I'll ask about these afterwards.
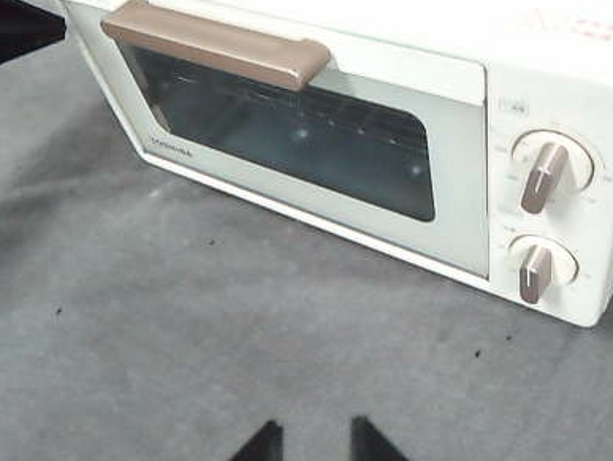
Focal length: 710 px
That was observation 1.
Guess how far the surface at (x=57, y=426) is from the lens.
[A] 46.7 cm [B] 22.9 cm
[A] 46.7 cm
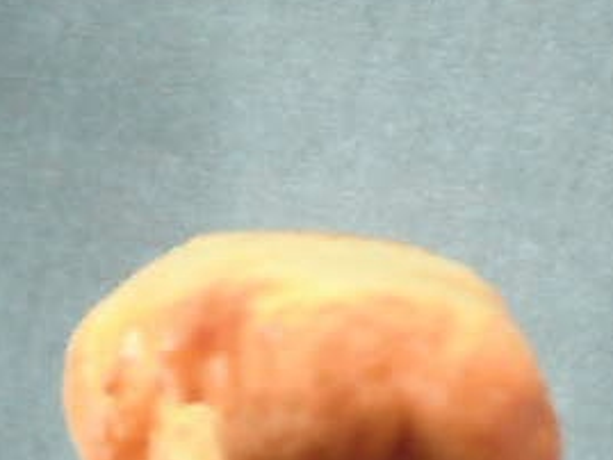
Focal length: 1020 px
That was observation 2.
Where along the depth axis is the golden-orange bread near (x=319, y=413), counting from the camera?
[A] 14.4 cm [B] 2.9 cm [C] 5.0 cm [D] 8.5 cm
[D] 8.5 cm
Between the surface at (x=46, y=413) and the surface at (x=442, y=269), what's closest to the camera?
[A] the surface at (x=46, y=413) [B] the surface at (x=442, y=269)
[B] the surface at (x=442, y=269)
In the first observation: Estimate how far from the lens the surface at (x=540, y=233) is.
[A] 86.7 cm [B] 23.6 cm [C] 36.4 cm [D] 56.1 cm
[C] 36.4 cm
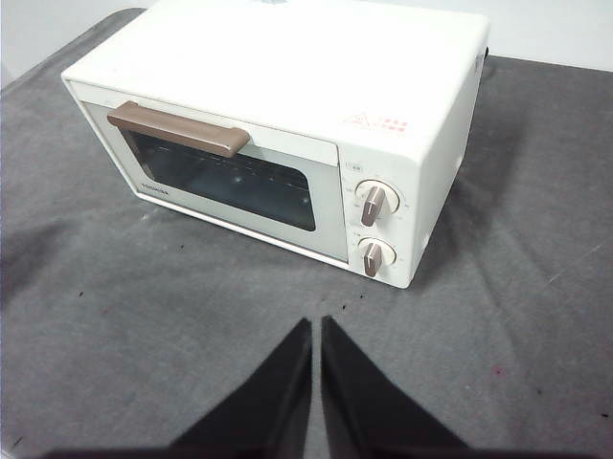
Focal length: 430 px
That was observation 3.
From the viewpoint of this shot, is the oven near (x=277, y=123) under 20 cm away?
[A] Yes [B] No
[B] No
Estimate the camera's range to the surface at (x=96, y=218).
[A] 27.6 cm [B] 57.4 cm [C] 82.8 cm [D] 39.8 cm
[B] 57.4 cm
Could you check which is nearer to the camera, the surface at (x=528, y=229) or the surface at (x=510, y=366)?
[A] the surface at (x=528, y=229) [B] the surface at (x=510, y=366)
[B] the surface at (x=510, y=366)
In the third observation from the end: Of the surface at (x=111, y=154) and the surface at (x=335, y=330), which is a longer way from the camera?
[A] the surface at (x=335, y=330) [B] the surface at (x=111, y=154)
[B] the surface at (x=111, y=154)
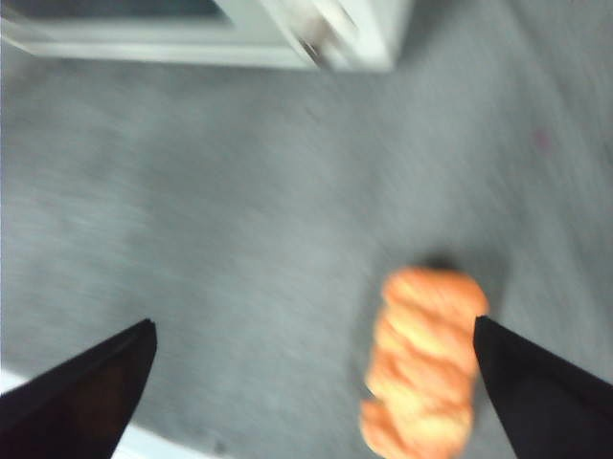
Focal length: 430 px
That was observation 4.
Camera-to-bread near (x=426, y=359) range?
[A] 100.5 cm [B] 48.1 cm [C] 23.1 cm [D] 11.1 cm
[C] 23.1 cm
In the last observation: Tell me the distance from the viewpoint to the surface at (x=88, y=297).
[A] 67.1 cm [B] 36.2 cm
[B] 36.2 cm
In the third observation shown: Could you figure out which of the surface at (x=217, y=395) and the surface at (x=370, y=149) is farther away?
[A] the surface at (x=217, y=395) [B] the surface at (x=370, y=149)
[A] the surface at (x=217, y=395)
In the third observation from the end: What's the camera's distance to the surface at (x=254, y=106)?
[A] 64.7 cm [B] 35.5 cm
[B] 35.5 cm
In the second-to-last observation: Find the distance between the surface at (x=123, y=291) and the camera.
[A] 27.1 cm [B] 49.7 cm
[B] 49.7 cm
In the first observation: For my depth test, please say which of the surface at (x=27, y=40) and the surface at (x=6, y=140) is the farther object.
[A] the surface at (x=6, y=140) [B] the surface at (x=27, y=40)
[A] the surface at (x=6, y=140)
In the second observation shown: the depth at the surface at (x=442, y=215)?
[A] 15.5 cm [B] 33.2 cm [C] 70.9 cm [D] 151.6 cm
[B] 33.2 cm
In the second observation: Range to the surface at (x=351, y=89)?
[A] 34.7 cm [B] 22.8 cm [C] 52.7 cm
[A] 34.7 cm
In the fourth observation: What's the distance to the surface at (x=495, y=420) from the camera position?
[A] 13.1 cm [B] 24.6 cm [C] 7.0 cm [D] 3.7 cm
[B] 24.6 cm
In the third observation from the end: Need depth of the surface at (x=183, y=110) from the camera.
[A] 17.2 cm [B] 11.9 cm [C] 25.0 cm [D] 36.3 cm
[D] 36.3 cm
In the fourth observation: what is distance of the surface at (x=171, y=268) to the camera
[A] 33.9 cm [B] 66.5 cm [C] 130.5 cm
[A] 33.9 cm
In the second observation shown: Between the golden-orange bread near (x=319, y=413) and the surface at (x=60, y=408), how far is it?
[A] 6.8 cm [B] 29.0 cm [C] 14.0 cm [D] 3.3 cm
[B] 29.0 cm
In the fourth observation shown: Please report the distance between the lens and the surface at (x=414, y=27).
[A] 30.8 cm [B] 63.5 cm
[A] 30.8 cm
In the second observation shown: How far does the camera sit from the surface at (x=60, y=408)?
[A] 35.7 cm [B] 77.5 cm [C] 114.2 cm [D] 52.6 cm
[A] 35.7 cm
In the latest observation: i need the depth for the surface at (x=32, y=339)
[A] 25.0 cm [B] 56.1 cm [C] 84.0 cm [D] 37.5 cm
[D] 37.5 cm
